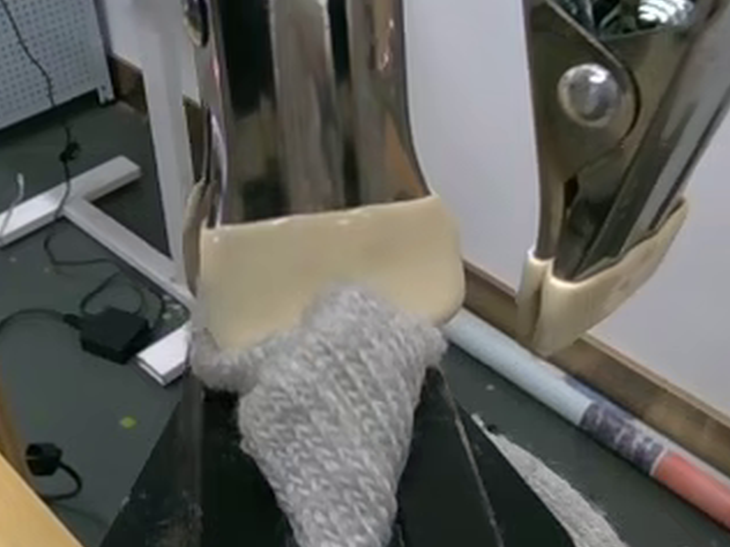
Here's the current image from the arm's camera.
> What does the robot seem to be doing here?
Handling grey knitted fabric
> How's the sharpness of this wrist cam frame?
Slightly soft, low resolution
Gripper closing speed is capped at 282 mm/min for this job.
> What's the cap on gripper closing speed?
282 mm/min
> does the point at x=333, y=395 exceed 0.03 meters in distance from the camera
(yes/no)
Yes.
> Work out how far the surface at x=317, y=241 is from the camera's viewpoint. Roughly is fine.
The camera is 0.08 meters from the surface at x=317, y=241.
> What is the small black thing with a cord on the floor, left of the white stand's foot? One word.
Adapter
